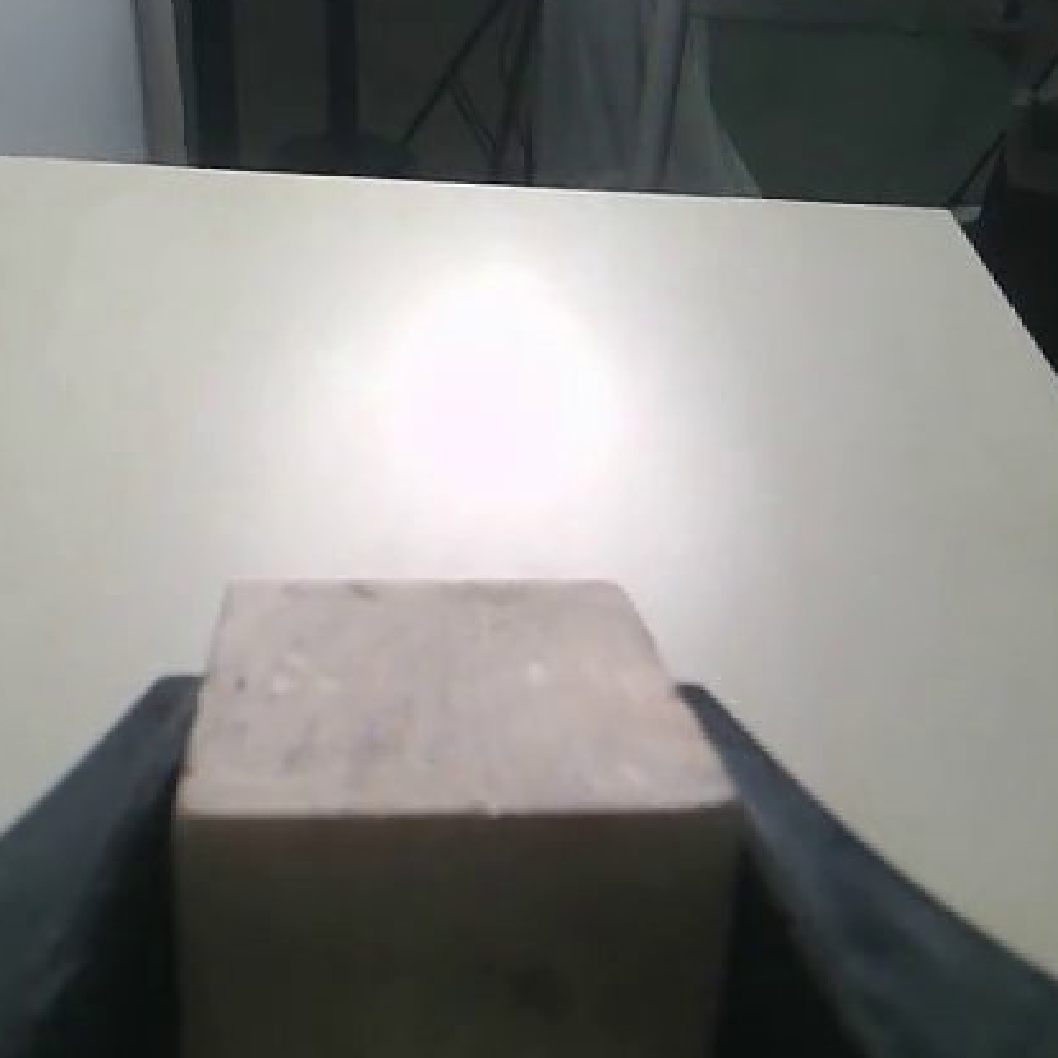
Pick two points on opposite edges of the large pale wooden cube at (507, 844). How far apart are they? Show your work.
Real size ≈ 3.8 cm
Endpoints: (175, 844), (734, 844)
Apparent size = 734 − 175 = 559 px
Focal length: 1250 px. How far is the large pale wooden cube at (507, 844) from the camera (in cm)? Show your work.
Depth = focal length × real size / apparent size = 1250 × 3.8 / 559 = 8.5 cm
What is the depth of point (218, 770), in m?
0.091
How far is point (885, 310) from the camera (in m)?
0.725
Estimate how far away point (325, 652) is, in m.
0.109
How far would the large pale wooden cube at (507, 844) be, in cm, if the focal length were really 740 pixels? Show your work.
Depth = focal length × real size / apparent size = 740 × 3.8 / 559 = 5.0 cm
